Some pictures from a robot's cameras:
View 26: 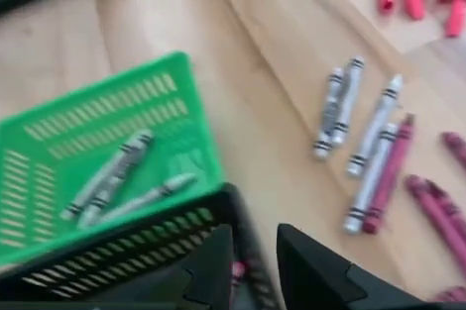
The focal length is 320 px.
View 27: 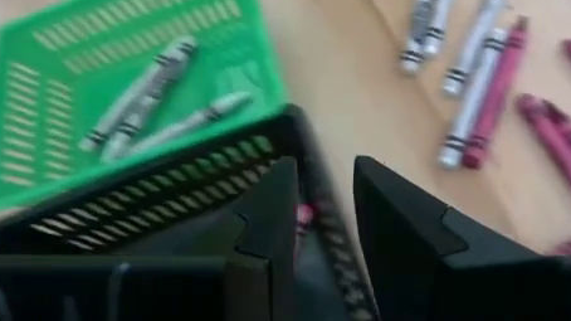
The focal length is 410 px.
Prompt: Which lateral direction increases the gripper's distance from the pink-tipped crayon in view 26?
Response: Left

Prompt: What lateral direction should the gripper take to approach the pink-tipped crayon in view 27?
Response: Right

